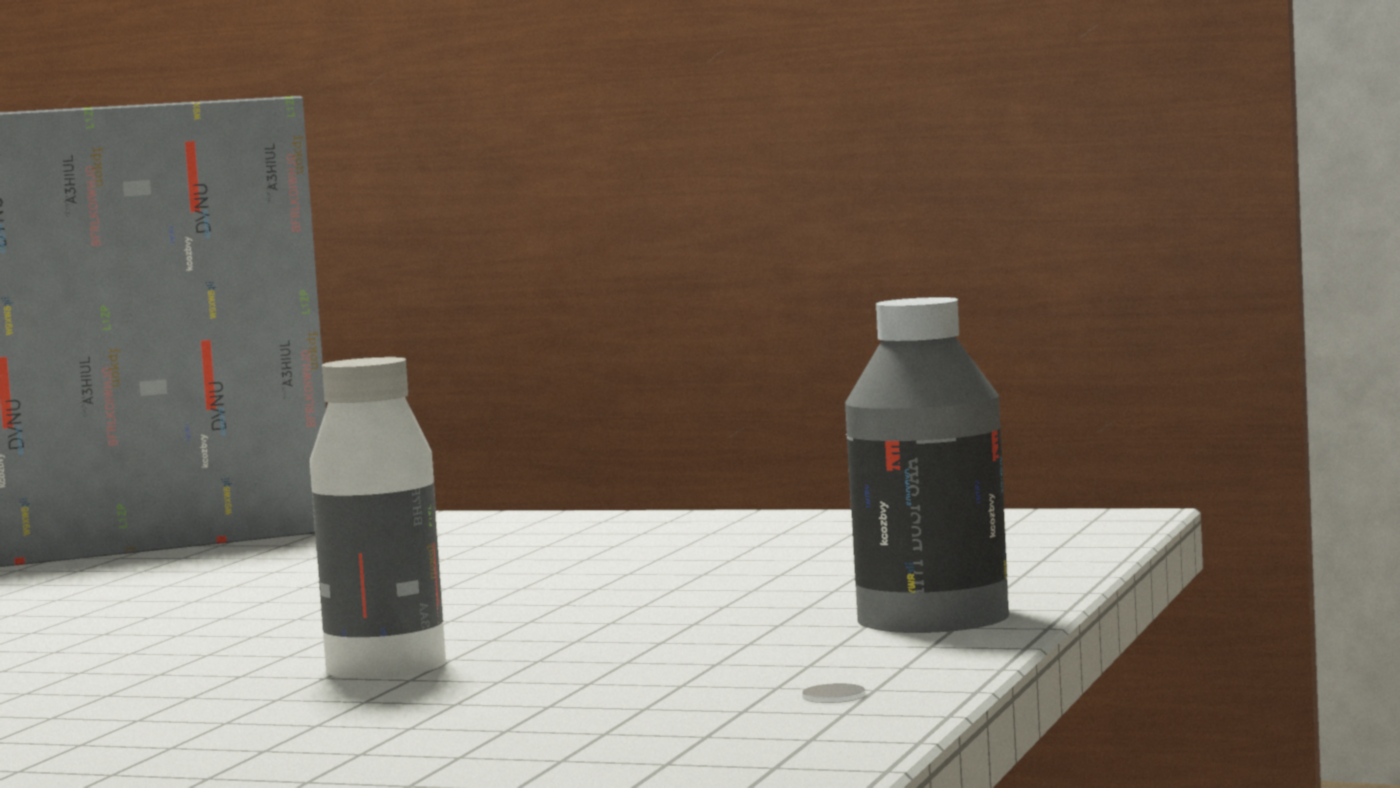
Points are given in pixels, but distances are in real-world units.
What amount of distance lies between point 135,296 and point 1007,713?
0.558 m

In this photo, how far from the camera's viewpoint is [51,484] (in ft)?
4.122

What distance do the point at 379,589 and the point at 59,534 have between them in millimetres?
371

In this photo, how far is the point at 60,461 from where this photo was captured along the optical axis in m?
1.257

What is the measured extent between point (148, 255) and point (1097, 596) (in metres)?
0.503

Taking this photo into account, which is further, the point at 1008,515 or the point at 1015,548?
the point at 1008,515

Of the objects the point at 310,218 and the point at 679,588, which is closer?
the point at 679,588

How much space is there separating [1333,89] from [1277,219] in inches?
95.06

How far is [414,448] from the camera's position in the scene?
37.28 inches

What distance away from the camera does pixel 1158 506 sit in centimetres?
149.6

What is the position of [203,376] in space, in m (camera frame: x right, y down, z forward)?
(-0.239, -0.008, 1.275)

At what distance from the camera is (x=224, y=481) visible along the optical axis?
128.3 cm

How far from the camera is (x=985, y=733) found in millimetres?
846

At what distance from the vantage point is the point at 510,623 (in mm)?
1034

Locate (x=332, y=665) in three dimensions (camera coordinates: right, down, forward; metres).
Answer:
(-0.132, 0.098, 0.953)

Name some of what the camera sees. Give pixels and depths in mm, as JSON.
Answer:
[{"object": "coin", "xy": [833, 693], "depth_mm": 867}]

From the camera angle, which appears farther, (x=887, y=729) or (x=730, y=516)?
(x=730, y=516)

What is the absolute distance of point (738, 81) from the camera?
1553mm
